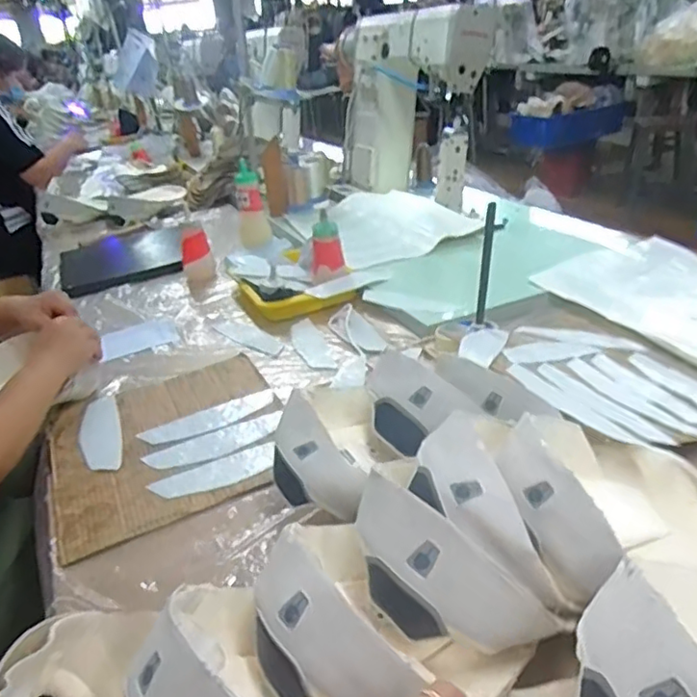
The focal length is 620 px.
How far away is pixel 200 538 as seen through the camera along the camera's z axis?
2.019 ft

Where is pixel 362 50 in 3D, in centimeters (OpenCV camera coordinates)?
(3.2, -69.1, 144.2)

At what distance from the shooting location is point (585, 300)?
3.176ft

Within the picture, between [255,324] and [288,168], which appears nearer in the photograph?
[255,324]

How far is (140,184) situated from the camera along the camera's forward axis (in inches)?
73.33

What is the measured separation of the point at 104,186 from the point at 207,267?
0.806m

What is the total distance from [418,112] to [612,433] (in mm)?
1104

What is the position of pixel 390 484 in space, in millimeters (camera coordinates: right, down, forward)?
(32, 103, 471)

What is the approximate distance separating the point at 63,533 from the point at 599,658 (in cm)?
51.7

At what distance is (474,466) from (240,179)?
971 millimetres

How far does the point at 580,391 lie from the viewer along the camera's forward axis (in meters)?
0.692

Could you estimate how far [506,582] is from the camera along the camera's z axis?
1.399 feet

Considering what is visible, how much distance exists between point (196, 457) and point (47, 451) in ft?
0.658

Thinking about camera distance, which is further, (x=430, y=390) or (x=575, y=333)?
(x=575, y=333)

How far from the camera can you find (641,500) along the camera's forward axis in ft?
1.864

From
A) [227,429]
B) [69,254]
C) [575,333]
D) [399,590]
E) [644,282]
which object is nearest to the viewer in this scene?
[399,590]

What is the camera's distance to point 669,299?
0.959 metres

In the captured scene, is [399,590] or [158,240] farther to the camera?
[158,240]

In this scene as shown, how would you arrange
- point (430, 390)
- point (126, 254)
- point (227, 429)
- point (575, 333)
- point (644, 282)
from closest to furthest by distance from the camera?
point (430, 390)
point (227, 429)
point (575, 333)
point (644, 282)
point (126, 254)

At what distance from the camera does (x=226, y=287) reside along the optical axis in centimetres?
115.1

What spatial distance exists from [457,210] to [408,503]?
0.992 meters

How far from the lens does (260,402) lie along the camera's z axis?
32.08 inches

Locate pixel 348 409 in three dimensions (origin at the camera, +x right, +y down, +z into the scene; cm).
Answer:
(-0.1, 6.8, 69.1)
